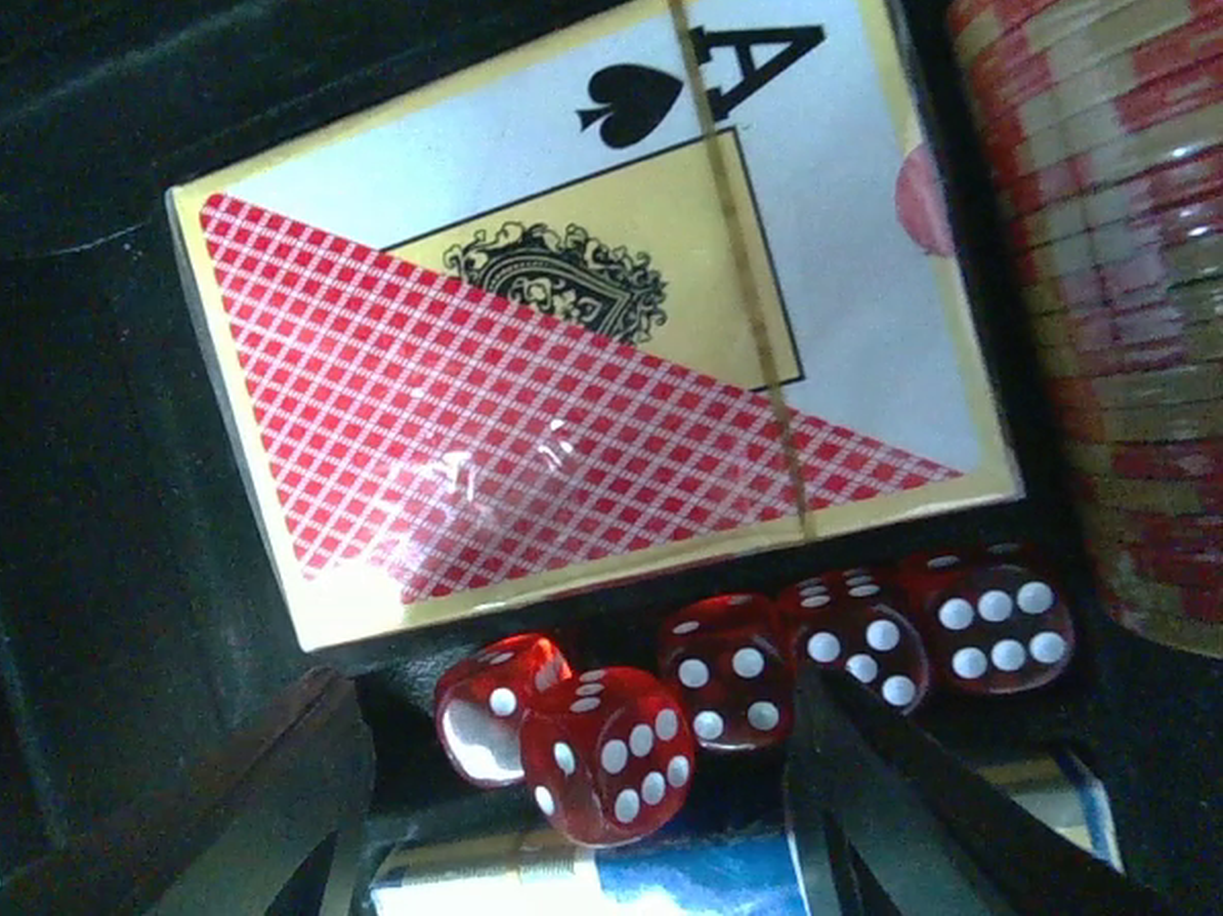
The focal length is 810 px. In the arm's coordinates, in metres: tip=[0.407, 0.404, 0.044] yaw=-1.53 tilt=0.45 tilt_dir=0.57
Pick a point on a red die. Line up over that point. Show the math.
Red die: at (605, 736)
Where the gripper would land: (578, 705)
Offset right in the image ≈ 0.003 m
Offset up in the image ≈ -0.002 m
Image right, in the arm's axes = (cos(yaw), sin(yaw)) = (cos(-1.53), sin(-1.53)) = (0.041, -0.999)
Image up, in the arm's axes = (-sin(yaw), cos(yaw)) = (0.999, 0.041)
Move = offset right × image right + offset up × image up = 0.003 × (0.041, -0.999) + (-0.002) × (0.999, 0.041) = (-0.002, -0.003) m
New position = tip + move = (0.407, 0.404) + (-0.002, -0.003) = (0.405, 0.401) m
Distance to move = √((-0.002)² + (-0.003)²) = 0.004 m
Already lined up (within 0.02 m)? 0.004 < 0.02, so yes
